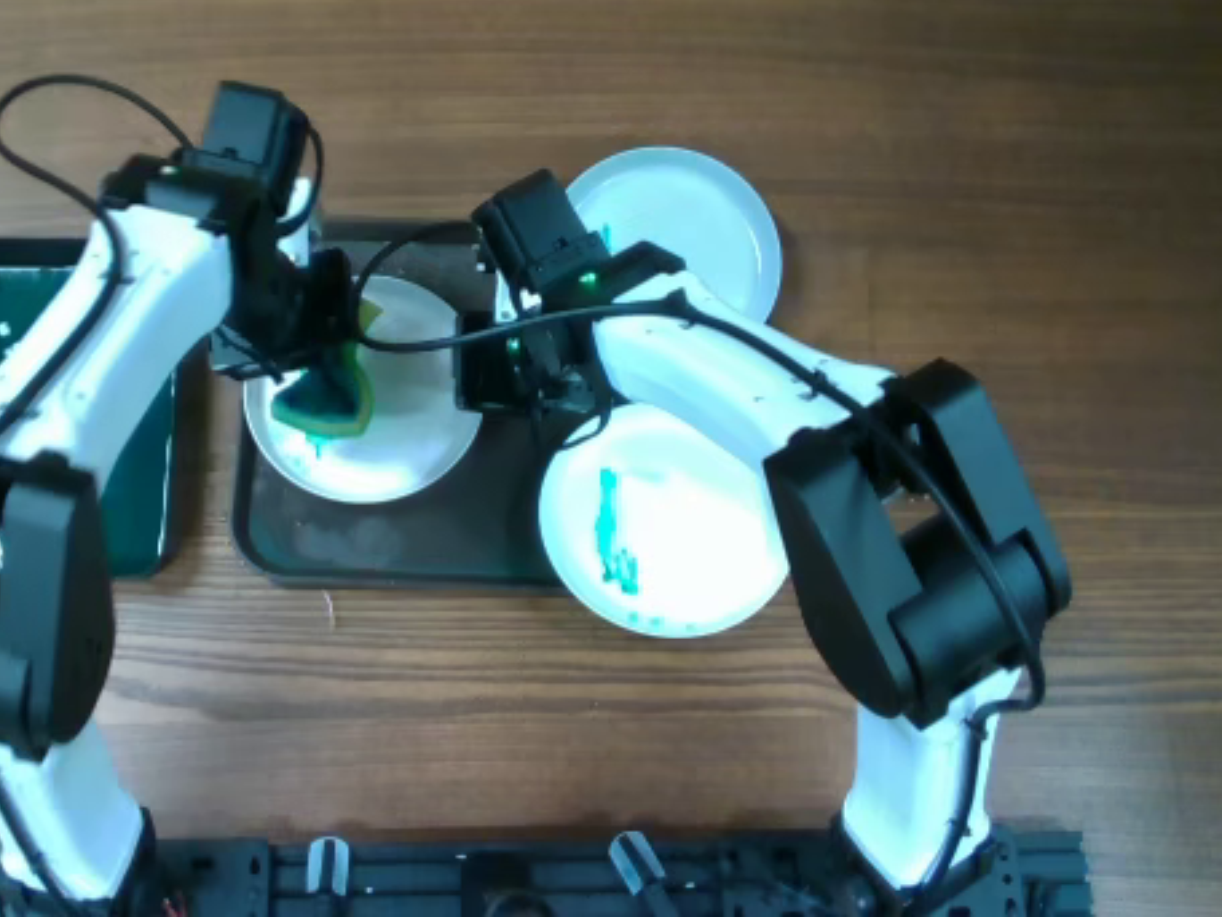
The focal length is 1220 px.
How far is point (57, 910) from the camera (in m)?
0.680
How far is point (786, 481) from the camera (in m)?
0.485
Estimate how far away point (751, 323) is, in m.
0.594
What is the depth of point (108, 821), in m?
0.653
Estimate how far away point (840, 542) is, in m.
0.485
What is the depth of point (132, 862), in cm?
68.4
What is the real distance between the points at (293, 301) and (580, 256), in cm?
17.6
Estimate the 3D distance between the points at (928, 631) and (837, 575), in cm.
4.6
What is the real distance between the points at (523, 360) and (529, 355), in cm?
0.5
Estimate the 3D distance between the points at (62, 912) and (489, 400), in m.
0.407
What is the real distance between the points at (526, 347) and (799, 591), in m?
0.306
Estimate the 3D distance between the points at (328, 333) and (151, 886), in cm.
34.6
